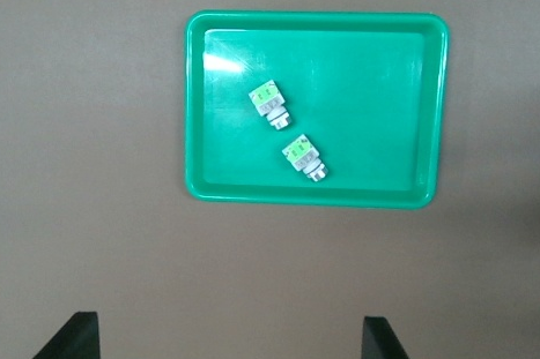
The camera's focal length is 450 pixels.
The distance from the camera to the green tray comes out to 60.0 centimeters.
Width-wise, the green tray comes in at 33.7 centimeters.
